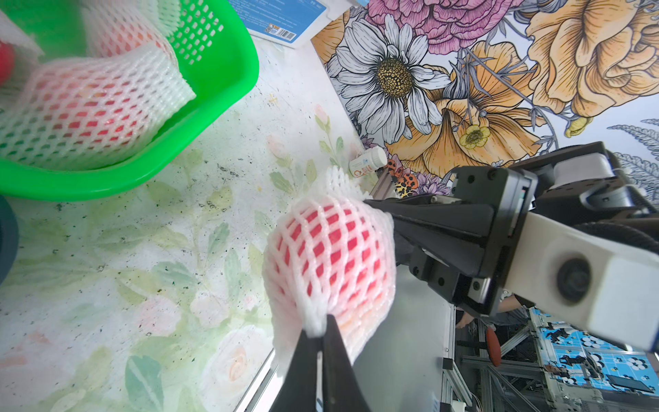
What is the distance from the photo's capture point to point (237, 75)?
0.870 ft

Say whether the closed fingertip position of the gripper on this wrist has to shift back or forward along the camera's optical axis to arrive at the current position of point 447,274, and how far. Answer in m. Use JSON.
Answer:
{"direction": "forward", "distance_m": 0.087}

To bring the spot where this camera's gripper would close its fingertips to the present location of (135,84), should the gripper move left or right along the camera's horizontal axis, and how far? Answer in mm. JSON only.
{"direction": "left", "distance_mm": 141}

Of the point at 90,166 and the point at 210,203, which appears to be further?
the point at 210,203

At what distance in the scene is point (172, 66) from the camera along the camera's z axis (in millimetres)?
187

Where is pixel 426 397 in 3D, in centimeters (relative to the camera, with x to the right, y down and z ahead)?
(24.6, 43.9, 54.5)

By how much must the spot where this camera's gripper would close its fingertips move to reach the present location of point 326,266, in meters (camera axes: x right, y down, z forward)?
(0.001, -0.024, 0.001)

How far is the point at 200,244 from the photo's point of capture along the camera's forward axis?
26.6cm

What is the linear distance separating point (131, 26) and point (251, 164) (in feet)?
0.603

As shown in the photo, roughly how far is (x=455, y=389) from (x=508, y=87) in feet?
2.532

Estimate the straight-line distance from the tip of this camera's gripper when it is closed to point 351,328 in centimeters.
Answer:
1.3

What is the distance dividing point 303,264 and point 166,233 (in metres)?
0.218

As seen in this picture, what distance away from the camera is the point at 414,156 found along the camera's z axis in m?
0.684

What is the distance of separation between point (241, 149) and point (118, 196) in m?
0.158

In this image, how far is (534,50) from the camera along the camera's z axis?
1.564ft

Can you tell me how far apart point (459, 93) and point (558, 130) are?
0.723ft

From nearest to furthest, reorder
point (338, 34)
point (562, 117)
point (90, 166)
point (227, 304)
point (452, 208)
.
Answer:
1. point (452, 208)
2. point (90, 166)
3. point (227, 304)
4. point (562, 117)
5. point (338, 34)

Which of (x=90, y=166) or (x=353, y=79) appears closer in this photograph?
(x=90, y=166)

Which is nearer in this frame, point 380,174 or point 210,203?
point 210,203

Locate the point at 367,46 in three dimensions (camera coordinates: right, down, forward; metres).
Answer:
(0.119, -0.382, 0.613)

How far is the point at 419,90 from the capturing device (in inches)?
23.77

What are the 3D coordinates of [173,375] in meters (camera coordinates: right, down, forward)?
(-0.140, 0.156, 0.218)

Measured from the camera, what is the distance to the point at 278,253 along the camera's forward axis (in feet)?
0.326

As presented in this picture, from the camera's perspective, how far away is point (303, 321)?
85 millimetres

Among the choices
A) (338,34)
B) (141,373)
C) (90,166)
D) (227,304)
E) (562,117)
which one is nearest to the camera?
(90,166)

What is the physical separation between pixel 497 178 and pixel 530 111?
0.545 m

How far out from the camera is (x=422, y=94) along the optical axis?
0.604m
